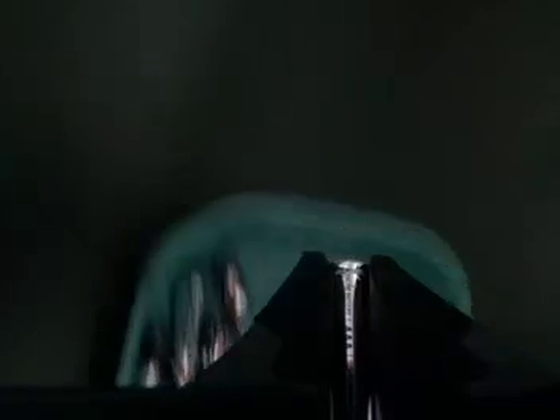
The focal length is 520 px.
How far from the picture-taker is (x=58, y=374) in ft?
0.601

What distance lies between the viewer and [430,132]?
0.249 metres

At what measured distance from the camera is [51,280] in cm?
18.1

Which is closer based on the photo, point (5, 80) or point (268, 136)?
point (5, 80)

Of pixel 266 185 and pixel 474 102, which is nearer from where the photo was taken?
pixel 266 185

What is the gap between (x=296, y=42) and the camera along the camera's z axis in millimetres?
217

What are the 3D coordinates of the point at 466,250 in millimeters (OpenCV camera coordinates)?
(96, 21, 262)

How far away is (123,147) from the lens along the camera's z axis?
18.9cm

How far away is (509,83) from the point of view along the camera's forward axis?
271 mm

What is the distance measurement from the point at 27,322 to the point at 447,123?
0.202m

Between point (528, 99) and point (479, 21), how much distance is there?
53 millimetres

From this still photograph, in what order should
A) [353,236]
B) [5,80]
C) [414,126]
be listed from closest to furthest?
[5,80]
[353,236]
[414,126]

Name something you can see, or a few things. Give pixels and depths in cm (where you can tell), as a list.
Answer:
- thin silvery battery (347, 295)
- tray (260, 223): 20.4 cm

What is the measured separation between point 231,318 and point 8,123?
0.332 ft

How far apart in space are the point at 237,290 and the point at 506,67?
0.623 ft

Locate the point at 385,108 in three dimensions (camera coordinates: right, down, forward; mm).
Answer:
(49, -47, 237)

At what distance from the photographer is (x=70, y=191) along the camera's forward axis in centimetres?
18.2

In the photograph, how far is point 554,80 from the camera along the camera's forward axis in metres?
0.286
